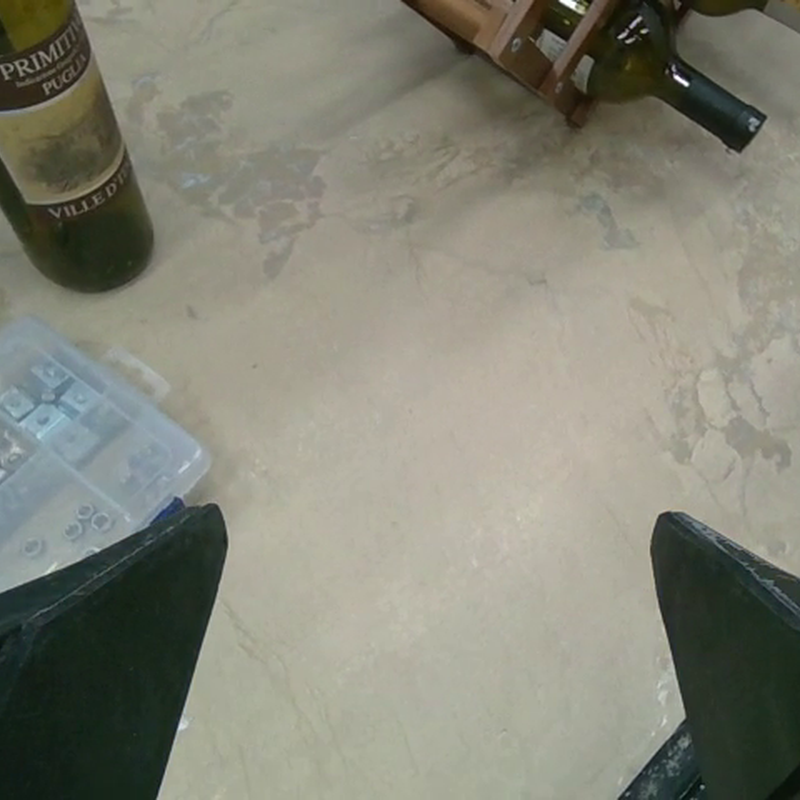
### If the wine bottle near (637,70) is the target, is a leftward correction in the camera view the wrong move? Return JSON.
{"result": "yes"}

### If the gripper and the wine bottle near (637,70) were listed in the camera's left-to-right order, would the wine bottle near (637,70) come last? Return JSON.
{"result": "yes"}

